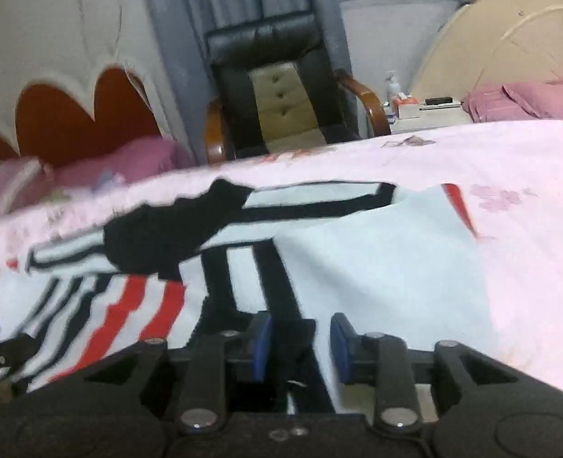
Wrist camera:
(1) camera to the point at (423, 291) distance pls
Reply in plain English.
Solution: Looks like 6.9 inches.
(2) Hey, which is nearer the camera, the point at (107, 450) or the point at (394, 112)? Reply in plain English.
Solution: Looks like the point at (107, 450).
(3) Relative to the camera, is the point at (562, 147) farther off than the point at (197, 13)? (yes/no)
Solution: No
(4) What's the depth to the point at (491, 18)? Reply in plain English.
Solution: The camera is 41.8 inches from the point at (491, 18).
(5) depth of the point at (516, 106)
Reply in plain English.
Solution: Approximately 43.3 inches.
